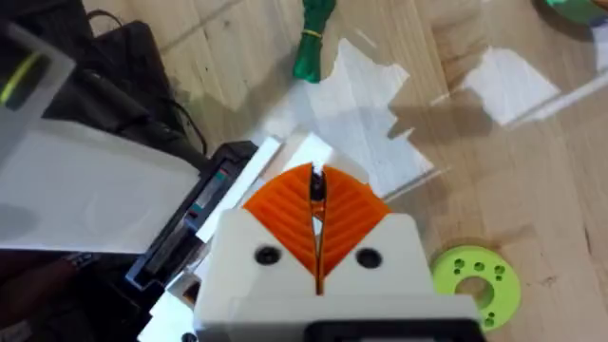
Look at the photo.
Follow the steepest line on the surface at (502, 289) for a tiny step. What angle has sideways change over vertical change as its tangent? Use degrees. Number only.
88
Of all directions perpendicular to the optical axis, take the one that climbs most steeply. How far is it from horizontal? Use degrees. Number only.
12
